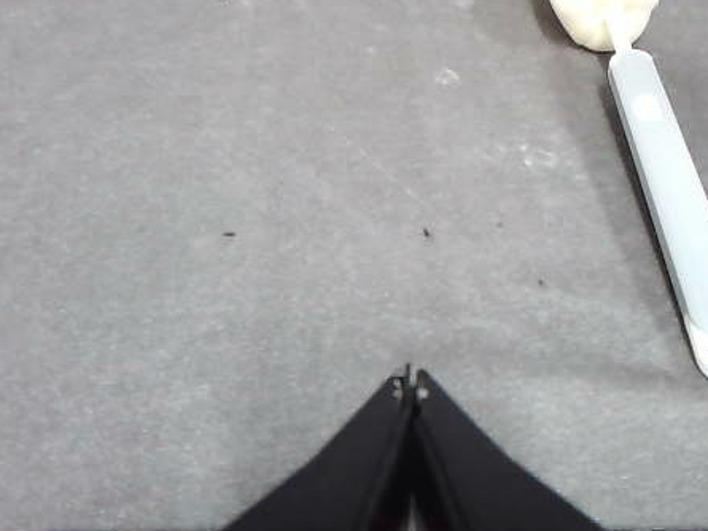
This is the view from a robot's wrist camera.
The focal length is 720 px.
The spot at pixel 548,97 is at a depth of 32.8 centimeters.
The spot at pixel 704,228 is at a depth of 24.1 centimeters.
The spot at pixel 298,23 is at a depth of 38.1 centimeters.
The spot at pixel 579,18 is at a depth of 34.5 centimeters.
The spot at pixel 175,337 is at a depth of 23.6 centimeters.
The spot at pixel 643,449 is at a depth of 20.1 centimeters.
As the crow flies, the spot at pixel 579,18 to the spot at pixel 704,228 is 15.0 centimeters.
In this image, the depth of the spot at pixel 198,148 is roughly 30.6 centimeters.
